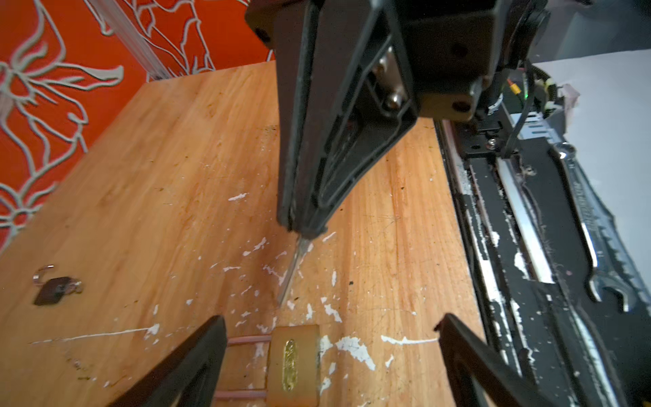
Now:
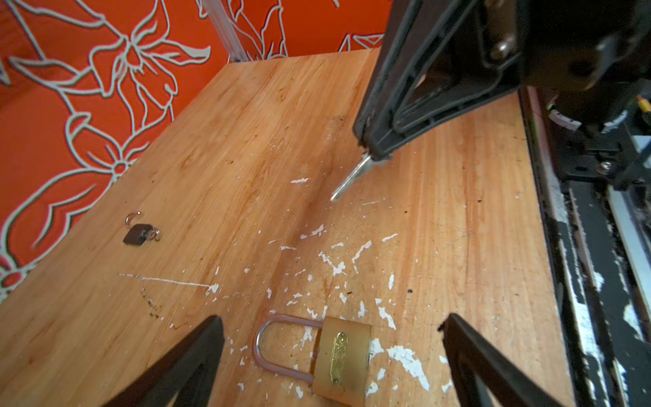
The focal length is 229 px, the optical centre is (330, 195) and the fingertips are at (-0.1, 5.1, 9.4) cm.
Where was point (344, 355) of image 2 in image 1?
[294, 361]
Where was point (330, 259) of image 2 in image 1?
[275, 270]
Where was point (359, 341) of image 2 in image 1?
[308, 343]
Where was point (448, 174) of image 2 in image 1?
[374, 168]
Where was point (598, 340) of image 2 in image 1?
[500, 286]
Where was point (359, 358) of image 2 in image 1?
[309, 359]
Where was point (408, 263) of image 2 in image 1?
[347, 257]
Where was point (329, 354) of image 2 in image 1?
[280, 364]
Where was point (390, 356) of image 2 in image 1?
[339, 349]
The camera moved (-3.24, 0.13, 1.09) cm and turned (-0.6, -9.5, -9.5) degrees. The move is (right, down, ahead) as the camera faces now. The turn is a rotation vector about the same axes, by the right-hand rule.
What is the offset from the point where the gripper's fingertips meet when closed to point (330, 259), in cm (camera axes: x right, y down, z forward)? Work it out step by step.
In image 1: (275, 270)
Lens distortion: small
With the camera's turn undone = (275, 270) rotated by (0.6, 9.5, 9.5) degrees = (303, 259)
Shift in x = 303 - 330 = -27 px
Pixels from centre = 303 - 330 = -27 px
Depth = (focal length * move right - pixels from centre * move ahead) / shift = (229 * (-3.24) - (-27) * 1.09) / (-27) = (-741.96 - (-29.43)) / (-27) = -712.53 / (-27) = 26.4 cm
Right of the camera ≈ 0.0 cm
Down from the camera ≈ 6.9 cm
From the fingertips = (right, down, depth) - fingertips = (0.0, 6.9, 26.4) - (-0.1, 5.1, 9.4) = (0.1, 1.8, 17.0) cm
If I closed now, would that point be between the fingertips? no
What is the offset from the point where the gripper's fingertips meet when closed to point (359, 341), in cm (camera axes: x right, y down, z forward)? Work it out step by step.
In image 1: (308, 343)
Lens distortion: small
With the camera's turn undone = (308, 343) rotated by (0.6, 9.5, 9.5) degrees = (322, 336)
Shift in x = 322 - 359 = -37 px
Pixels from centre = 322 - 330 = -8 px
Depth = (focal length * move right - pixels from centre * move ahead) / shift = (229 * (-3.24) - (-8) * 1.09) / (-37) = (-741.96 - (-8.72)) / (-37) = -733.24 / (-37) = 19.8 cm
Right of the camera ≈ 2.5 cm
Down from the camera ≈ 11.8 cm
From the fingertips = (right, down, depth) - fingertips = (2.5, 11.8, 19.8) - (-0.1, 5.1, 9.4) = (2.6, 6.7, 10.4) cm
If I closed now, would that point be between the fingertips? no
